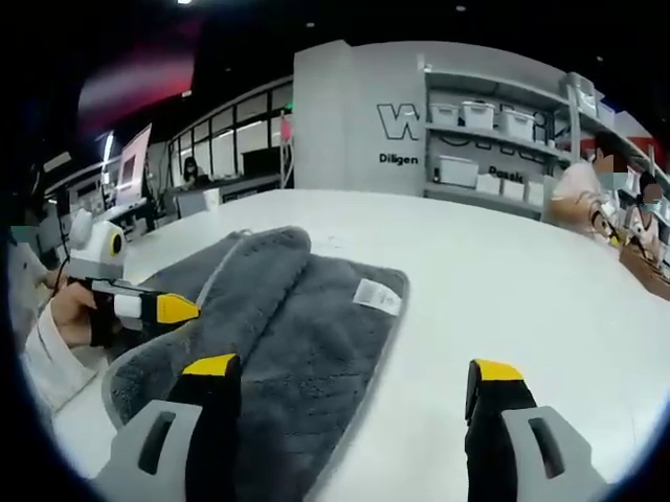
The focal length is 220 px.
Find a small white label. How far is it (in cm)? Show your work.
Pixel: (375, 295)
Edges: (357, 289), (401, 304)
Size in pixels = sqrt((401 - 357)^2 + (304 - 289)^2) = 46 px
Physical size ≈ 5.1 cm
Distance = focal length * physical size / size in pixels = 220 * 5.1 / 46 = 24.4 cm
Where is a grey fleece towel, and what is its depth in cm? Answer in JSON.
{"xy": [280, 309], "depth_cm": 22.6}
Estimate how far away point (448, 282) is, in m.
0.279
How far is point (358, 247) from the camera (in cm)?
38.8
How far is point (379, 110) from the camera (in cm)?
216.0
